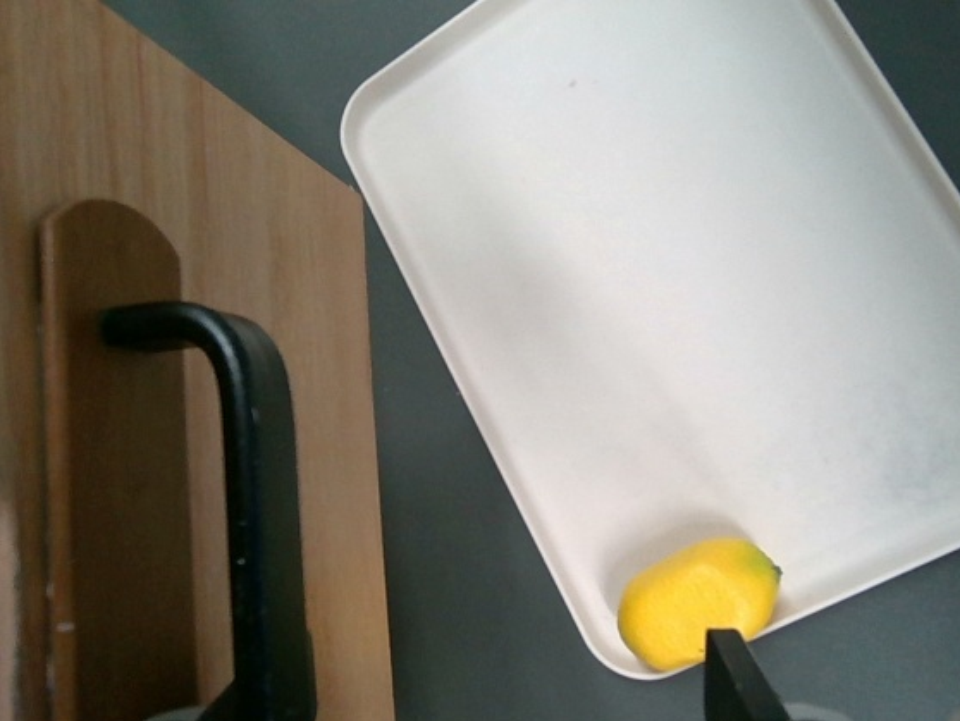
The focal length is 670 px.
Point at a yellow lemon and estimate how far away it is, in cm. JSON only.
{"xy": [718, 584], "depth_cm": 31.3}
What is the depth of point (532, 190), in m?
0.382
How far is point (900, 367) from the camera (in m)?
0.333
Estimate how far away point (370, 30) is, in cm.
41.0
